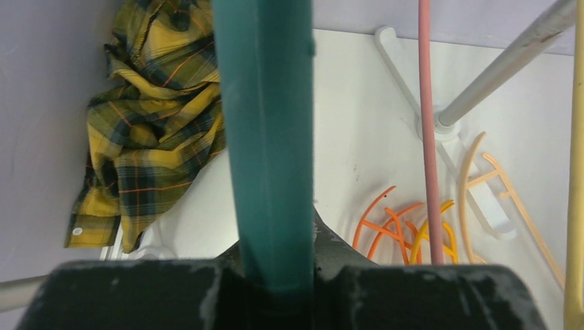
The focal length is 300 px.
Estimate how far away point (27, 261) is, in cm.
38.4
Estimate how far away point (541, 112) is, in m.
0.462
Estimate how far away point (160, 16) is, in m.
0.400
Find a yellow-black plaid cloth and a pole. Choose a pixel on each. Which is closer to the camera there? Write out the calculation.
Yellow-black plaid cloth: at (155, 119), depth: about 40.6 cm
Pole: at (556, 18), depth: about 21.2 cm
Compare the depths: 21.2 < 40.6
Answer: pole
